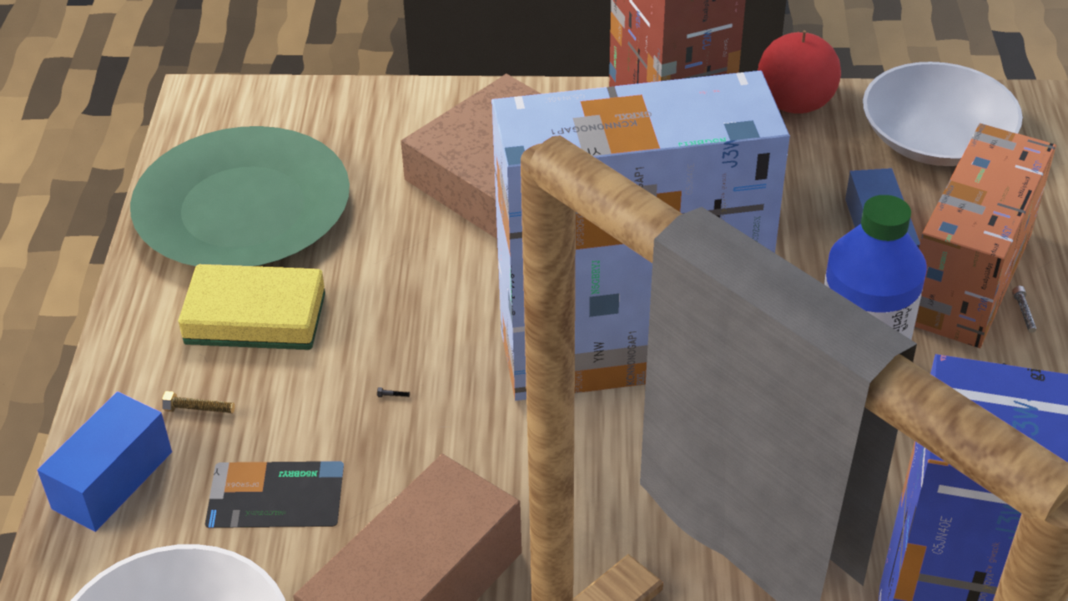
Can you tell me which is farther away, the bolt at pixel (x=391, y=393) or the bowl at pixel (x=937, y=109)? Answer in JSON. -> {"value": "bowl"}
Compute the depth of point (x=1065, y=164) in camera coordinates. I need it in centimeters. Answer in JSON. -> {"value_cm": 126.8}
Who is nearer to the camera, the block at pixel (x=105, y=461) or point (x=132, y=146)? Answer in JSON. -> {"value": "block at pixel (x=105, y=461)"}
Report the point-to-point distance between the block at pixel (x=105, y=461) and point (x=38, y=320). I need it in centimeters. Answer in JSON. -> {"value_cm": 144.8}
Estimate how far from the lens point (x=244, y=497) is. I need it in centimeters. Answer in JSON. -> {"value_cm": 103.7}
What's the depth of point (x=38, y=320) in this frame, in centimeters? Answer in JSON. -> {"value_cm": 237.6}
